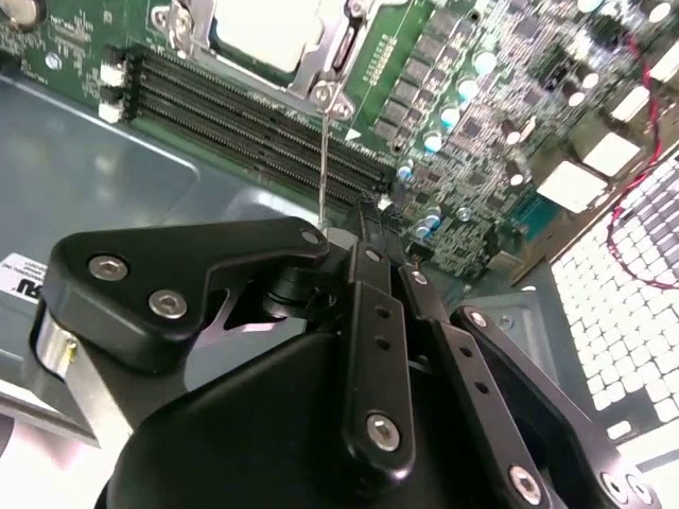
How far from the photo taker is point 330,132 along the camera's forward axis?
0.698 feet

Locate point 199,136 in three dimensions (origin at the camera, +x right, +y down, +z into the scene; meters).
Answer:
(-0.074, -0.062, 0.225)

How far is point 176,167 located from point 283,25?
0.313 feet

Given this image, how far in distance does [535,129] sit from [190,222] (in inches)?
6.64

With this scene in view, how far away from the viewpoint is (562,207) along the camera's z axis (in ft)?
0.660

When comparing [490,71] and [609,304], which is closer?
[609,304]

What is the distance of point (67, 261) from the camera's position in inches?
2.70

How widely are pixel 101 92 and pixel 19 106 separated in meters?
0.046

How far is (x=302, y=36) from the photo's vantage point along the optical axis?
0.590 feet

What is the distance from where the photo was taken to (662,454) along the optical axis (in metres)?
0.116

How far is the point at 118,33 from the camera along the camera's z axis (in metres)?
0.201

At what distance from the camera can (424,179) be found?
0.721 feet

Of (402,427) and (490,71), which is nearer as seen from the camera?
(402,427)

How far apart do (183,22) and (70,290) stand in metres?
0.165

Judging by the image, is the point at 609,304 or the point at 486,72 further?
the point at 486,72

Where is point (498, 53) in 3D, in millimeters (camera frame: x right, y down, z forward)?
(68, -84, 177)

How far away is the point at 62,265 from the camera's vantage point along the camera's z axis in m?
0.068

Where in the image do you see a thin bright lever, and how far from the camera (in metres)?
(324, 159), 0.215 metres
